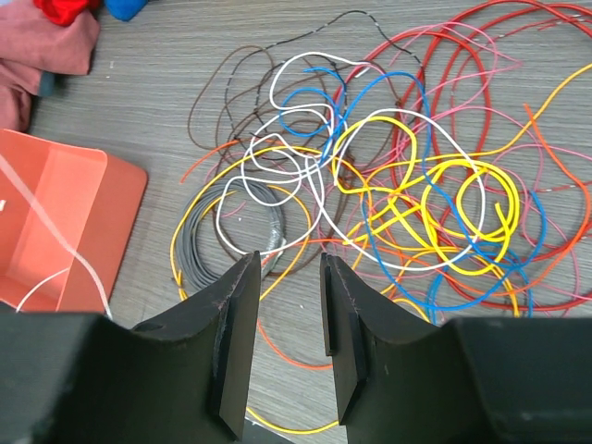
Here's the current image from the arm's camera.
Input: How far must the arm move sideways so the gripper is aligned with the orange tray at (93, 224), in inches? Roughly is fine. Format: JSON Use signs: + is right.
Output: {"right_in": -8}
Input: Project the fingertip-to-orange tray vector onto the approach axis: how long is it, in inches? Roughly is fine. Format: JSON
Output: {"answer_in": 6}
